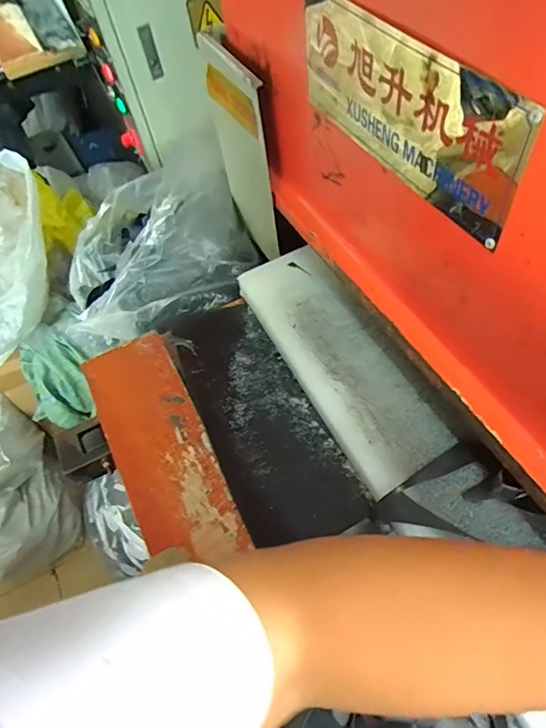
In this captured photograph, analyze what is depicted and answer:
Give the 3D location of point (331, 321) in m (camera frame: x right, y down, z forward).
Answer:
(0.076, -0.052, 0.592)

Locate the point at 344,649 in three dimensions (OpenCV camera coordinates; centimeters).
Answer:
(3.3, 13.1, 20.0)

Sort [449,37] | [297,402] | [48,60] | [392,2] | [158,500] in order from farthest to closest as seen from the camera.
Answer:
[48,60] > [297,402] > [158,500] > [392,2] > [449,37]

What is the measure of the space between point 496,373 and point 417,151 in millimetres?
199

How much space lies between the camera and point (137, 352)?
2.092 ft

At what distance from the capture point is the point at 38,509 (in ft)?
4.558

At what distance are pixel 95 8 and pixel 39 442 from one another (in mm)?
1081

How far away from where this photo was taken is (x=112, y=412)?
60.2cm

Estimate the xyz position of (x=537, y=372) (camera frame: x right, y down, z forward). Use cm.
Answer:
(21.4, 0.7, 36.8)

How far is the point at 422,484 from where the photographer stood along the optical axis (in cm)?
45.9

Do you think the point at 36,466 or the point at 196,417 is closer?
the point at 196,417

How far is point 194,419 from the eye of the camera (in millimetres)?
556

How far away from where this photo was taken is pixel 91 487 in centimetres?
128.7

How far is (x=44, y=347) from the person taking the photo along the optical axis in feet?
3.885

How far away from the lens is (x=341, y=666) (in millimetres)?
200

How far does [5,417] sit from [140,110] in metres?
0.850

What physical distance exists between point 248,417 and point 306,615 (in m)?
0.367

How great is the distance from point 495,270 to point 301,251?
34.0cm

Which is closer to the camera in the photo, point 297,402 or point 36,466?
point 297,402

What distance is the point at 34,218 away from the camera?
1.083m

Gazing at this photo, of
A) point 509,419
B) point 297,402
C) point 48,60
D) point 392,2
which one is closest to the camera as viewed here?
point 392,2

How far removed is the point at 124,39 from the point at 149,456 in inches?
34.14

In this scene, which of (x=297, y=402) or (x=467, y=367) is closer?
(x=467, y=367)
